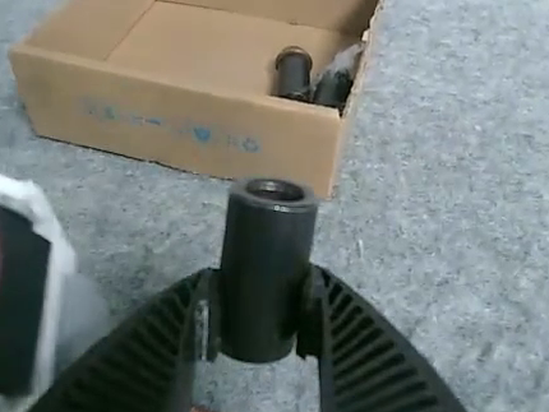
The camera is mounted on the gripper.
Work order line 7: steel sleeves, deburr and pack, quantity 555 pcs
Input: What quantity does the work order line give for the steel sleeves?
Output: 555 pcs
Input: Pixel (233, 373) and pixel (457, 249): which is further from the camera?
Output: pixel (457, 249)
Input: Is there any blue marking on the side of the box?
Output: Yes, there are blue marks on its side.
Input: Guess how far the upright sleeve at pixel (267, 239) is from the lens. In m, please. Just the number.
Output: 0.117
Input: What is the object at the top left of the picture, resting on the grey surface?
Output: It is an open cardboard box.
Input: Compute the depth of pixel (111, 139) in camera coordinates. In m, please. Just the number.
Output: 0.274
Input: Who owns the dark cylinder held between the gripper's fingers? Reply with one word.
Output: Unknown
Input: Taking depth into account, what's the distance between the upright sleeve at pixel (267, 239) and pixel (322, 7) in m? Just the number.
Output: 0.270
